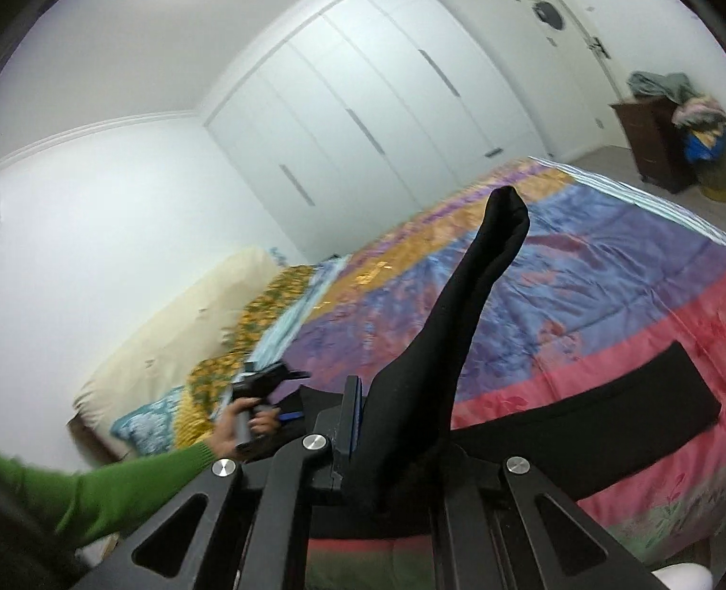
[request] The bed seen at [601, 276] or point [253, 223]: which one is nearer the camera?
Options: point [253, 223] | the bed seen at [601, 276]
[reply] the bed seen at [601, 276]
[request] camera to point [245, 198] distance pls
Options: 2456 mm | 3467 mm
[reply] 2456 mm
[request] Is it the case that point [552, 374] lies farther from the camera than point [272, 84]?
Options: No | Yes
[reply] No
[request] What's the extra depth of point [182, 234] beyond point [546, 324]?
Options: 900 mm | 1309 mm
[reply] 1309 mm
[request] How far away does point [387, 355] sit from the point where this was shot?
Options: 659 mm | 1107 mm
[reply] 659 mm
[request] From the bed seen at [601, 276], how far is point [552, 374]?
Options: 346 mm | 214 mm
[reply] 214 mm
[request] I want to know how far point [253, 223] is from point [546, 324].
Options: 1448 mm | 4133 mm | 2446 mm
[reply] 2446 mm
